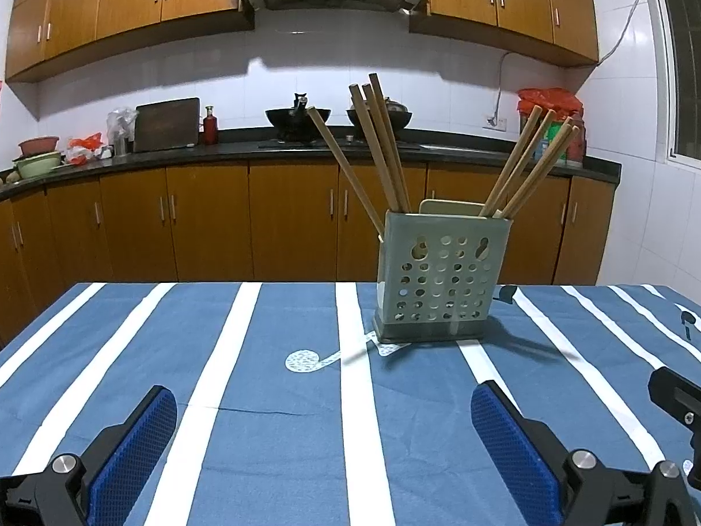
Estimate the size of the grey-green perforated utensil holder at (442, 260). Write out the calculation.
True size ~ 15.7 cm
Opposite edges: (437, 341), (447, 201)
Apparent size = sqrt((447 - 437)**2 + (341 - 201)**2) = 140 px
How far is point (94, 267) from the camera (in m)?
1.586
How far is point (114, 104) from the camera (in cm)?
175.3
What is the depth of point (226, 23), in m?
1.478
